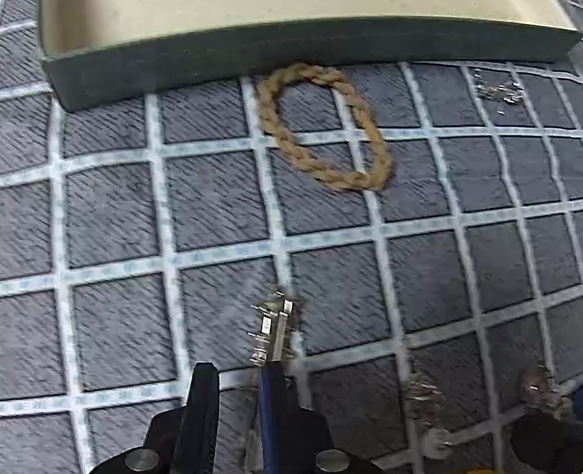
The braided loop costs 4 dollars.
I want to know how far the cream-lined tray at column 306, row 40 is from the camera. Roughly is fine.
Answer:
Around 163 millimetres
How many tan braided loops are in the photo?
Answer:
There is one tan braided loop.
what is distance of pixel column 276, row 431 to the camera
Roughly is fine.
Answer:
Around 88 millimetres
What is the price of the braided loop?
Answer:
4 dollars
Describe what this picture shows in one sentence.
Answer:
A black gripper reaches over a grey checked cloth with a braided loop, some small shiny metallic pieces and the edge of a green, cream-lined box on it.
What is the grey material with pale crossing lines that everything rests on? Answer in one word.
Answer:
Cloth
